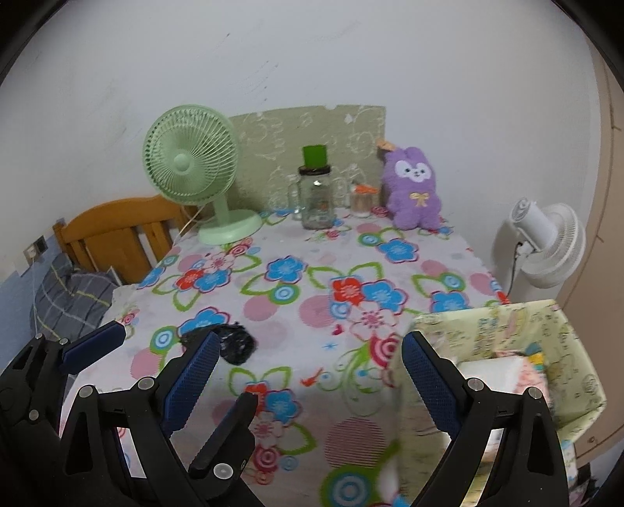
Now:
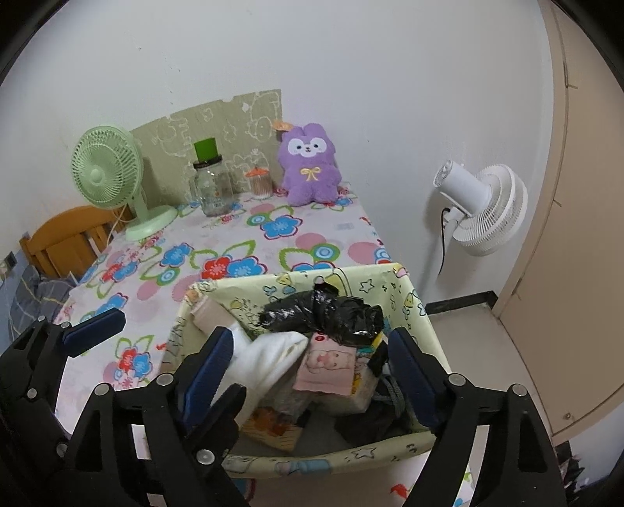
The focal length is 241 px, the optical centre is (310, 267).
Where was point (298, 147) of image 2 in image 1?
[407, 170]
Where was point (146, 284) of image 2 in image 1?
[255, 301]
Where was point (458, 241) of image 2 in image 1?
[526, 274]
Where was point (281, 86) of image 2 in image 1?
[386, 104]
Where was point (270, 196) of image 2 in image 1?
[370, 215]
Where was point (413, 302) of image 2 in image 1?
[568, 329]
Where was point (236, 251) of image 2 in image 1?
[364, 272]
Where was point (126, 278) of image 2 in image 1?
[218, 289]
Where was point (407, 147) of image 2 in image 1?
[488, 180]
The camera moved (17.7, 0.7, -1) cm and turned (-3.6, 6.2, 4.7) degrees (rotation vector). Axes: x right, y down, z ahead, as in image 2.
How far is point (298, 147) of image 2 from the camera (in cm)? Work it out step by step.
Same point in image 1: (407, 170)
Lens distortion: too large to triangulate
Depth by eye ≈ 50.8 cm
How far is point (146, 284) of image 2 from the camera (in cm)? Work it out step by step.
Same point in image 1: (255, 301)
Lens distortion: too large to triangulate
Depth by eye ≈ 36.1 cm
